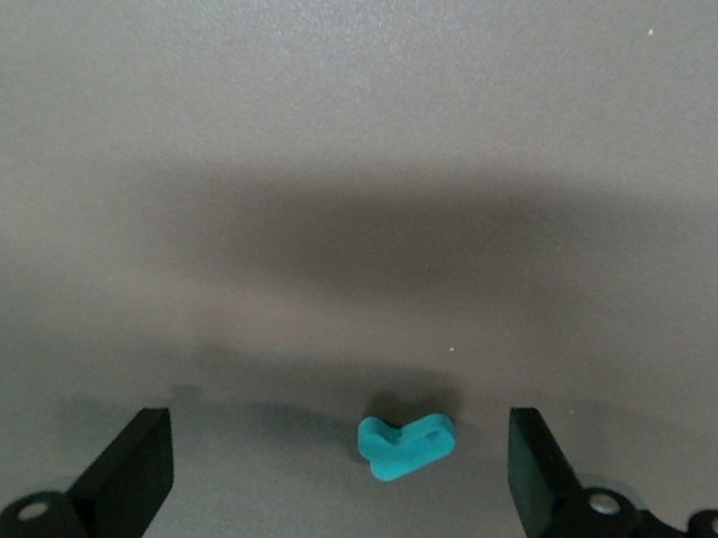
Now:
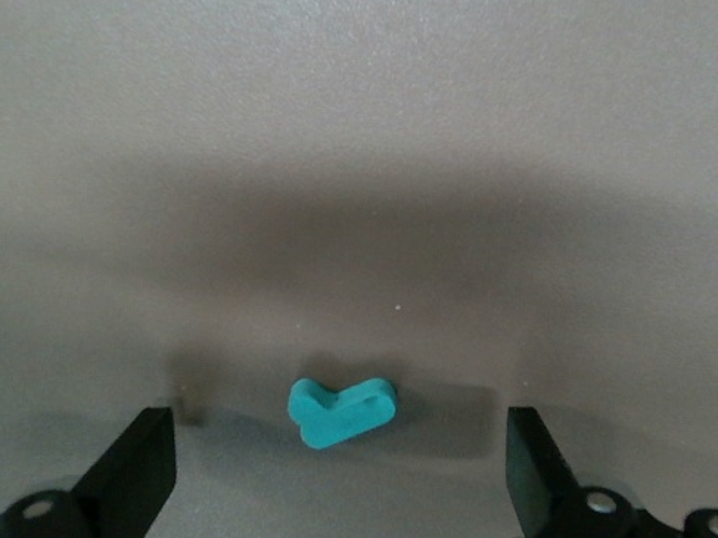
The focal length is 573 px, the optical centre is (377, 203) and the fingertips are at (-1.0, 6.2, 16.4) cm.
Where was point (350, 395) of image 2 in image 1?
[412, 430]
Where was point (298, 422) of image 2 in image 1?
[368, 457]
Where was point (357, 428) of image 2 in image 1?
[422, 460]
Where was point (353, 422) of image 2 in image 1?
[417, 455]
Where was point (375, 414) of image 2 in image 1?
[437, 447]
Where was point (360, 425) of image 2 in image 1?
[424, 457]
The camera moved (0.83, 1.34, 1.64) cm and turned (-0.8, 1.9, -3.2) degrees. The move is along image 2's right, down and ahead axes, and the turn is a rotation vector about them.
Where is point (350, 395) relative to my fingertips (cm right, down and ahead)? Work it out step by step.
Same point in image 1: (412, 430)
Lens distortion: small
With the camera's turn undone = (412, 430) rotated by (0.8, -1.9, 3.2) degrees = (380, 422)
Disparity in x = 380 − 350 = 30 px
Pixels from centre = 380 − 377 = 3 px
Depth = (focal length × move right − pixels from centre × move ahead) ÷ disparity = (573 × 0.83 − 3 × 1.64) ÷ 30 = (475.59 − 4.92) ÷ 30 = 470.67 ÷ 30 = 15.7 cm
Right of the camera = (x − centre x) × depth ÷ focal length = (350 − 377) × 15.7 ÷ 573 = -0.7 cm
Down from the camera = (y − centre y) × depth ÷ focal length = (395 − 203) × 15.7 ÷ 573 = 5.3 cm
From the fingertips = (right, down, depth) − fingertips = (-0.7, 5.3, 15.7) − (-1.0, 6.2, 16.4) = (0.3, -0.9, -0.7) cm
Would the fingertips close on that exact spot? yes
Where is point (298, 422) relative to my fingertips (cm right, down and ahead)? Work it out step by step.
Same point in image 1: (368, 457)
Lens distortion: small
With the camera's turn undone = (368, 457) rotated by (0.8, -1.9, 3.2) degrees = (335, 446)
Disparity in x = 335 − 298 = 37 px
Pixels from centre = 335 − 377 = -42 px
Depth = (focal length × move right − pixels from centre × move ahead) ÷ disparity = (573 × 0.83 − (-42) × 1.64) ÷ 37 = (475.59 − (-68.88)) ÷ 37 = 544.47 ÷ 37 = 14.7 cm
Right of the camera = (x − centre x) × depth ÷ focal length = (298 − 377) × 14.7 ÷ 573 = -2.0 cm
Down from the camera = (y − centre y) × depth ÷ focal length = (422 − 203) × 14.7 ÷ 573 = 5.6 cm
From the fingertips = (right, down, depth) − fingertips = (-2.0, 5.6, 14.7) − (-1.0, 6.2, 16.4) = (-1.0, -0.6, -1.7) cm
Would the fingertips close on that exact spot? yes
